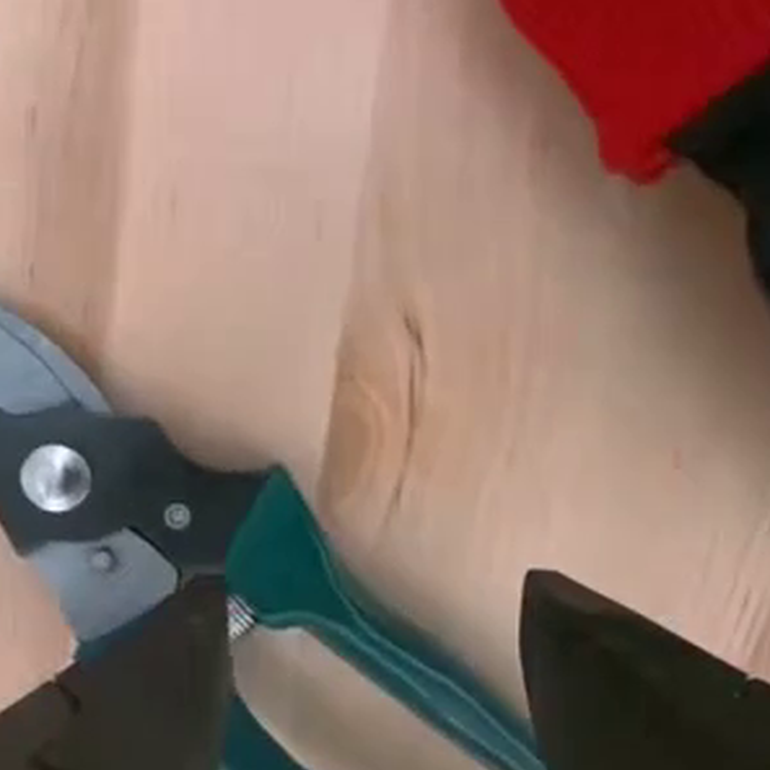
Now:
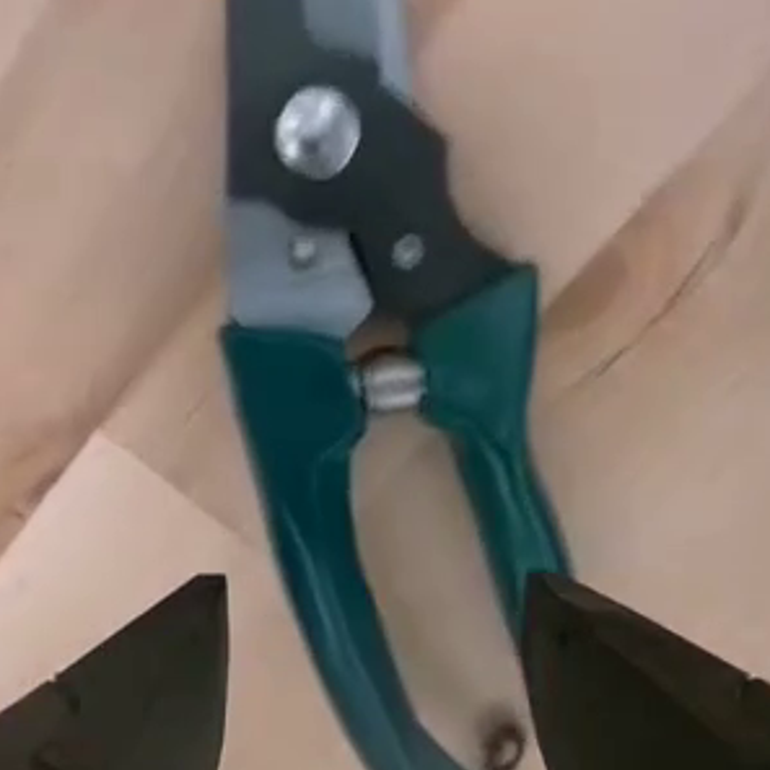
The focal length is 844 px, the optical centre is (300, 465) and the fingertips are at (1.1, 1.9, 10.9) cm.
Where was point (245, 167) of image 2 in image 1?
[21, 530]
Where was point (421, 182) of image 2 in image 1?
[155, 464]
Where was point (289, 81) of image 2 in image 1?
[14, 459]
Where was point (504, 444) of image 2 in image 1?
[345, 615]
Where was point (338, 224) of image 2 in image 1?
[114, 526]
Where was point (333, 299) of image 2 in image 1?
[144, 579]
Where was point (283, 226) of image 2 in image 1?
[75, 551]
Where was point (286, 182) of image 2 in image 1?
[57, 521]
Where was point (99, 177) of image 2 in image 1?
out of view
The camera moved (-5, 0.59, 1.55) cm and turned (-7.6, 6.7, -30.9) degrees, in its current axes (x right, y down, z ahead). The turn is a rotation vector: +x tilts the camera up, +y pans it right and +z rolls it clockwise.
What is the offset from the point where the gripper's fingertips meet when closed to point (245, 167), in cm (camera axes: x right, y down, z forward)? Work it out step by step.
Same point in image 1: (21, 530)
Lens distortion: small
With the camera's turn undone = (21, 530) rotated by (7.6, -6.7, 30.9) degrees = (-55, 235)
Parallax in x = -55 - 245 = -300 px
Pixels from centre = -55 - 300 = -355 px
Depth = (focal length × move right - pixels from centre × move ahead) / parallax = (844 × (-5) - (-355) × 1.55) / (-300) = (-4220 - (-550.25)) / (-300) = -3669.75 / (-300) = 12.2 cm
Right of the camera = (x - centre x) × depth / focal length = (245 - 300) × 12.2 / 844 = -0.8 cm
Down from the camera = (y - centre y) × depth / focal length = (167 - 465) × 12.2 / 844 = -4.3 cm
Offset = (right, down, depth) - fingertips = (-0.8, -4.3, 12.2) - (1.1, 1.9, 10.9) = (-1.9, -6.2, 1.3) cm
Would the fingertips close on that exact spot? no
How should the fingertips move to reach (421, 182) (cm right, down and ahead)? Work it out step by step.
Same point in image 1: (155, 464)
Lens distortion: small
With the camera's turn undone = (155, 464) rotated by (7.6, -6.7, 30.9) degrees = (105, 251)
Parallax in x = 105 - 421 = -316 px
Pixels from centre = 105 - 300 = -195 px
Depth = (focal length × move right - pixels from centre × move ahead) / parallax = (844 × (-5) - (-195) × 1.55) / (-316) = (-4220 - (-302.25)) / (-316) = -3917.75 / (-316) = 12.4 cm
Right of the camera = (x - centre x) × depth / focal length = (421 - 300) × 12.4 / 844 = 1.8 cm
Down from the camera = (y - centre y) × depth / focal length = (182 - 465) × 12.4 / 844 = -4.2 cm
Offset = (right, down, depth) - fingertips = (1.8, -4.2, 12.4) - (1.1, 1.9, 10.9) = (0.7, -6.1, 1.5) cm
Would the fingertips close on that exact spot? no
